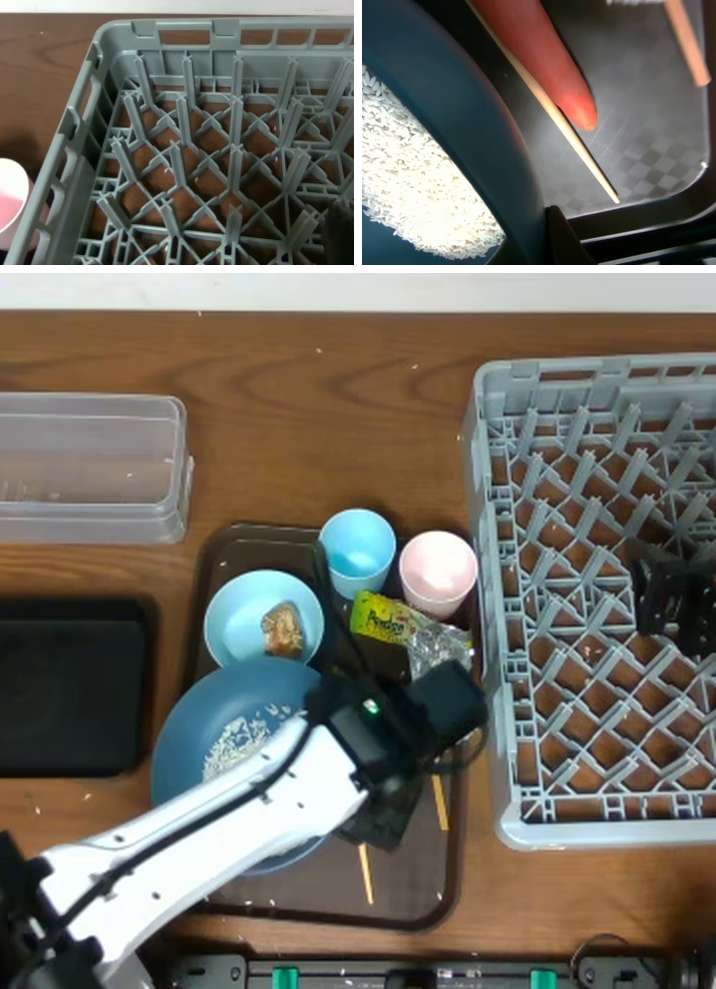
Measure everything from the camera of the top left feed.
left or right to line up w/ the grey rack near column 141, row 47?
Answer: left
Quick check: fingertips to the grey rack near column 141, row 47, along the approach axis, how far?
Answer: 33.1cm
